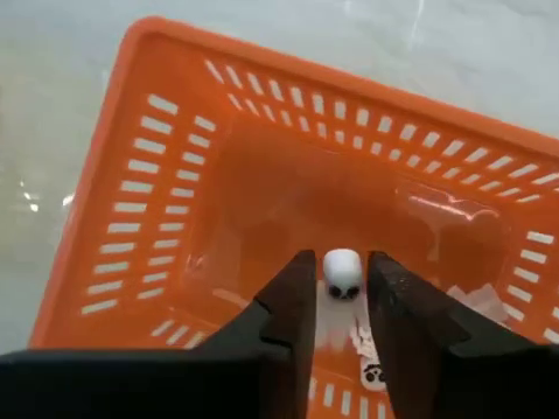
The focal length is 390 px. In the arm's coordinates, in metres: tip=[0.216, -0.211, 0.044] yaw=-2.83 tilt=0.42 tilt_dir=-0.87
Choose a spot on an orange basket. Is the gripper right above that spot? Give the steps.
Orange basket: pixel (264, 158)
Going straight down, the gripper lands at: (359, 258)
Error right in the picture ≈ -0.039 m
Error up in the picture ≈ 0.040 m
Picture right, in the arm's axes = (cos(yaw), sin(yaw)) = (cos(-2.83), sin(-2.83)) = (-0.952, -0.307)
Picture up, in the arm's axes = (-sin(yaw), cos(yaw)) = (0.307, -0.952)
Move = error right × picture right + error up × picture up = -0.039 × (-0.952, -0.307) + 0.040 × (0.307, -0.952) = (0.049, -0.026) m
Goal = tip + move = (0.216, -0.211) + (0.049, -0.026) = (0.265, -0.237) m
Length of the move = √(0.049² + (-0.026)²) = 0.055 m
Lined up (within 0.02 m)? 0.055 ≥ 0.02, so no
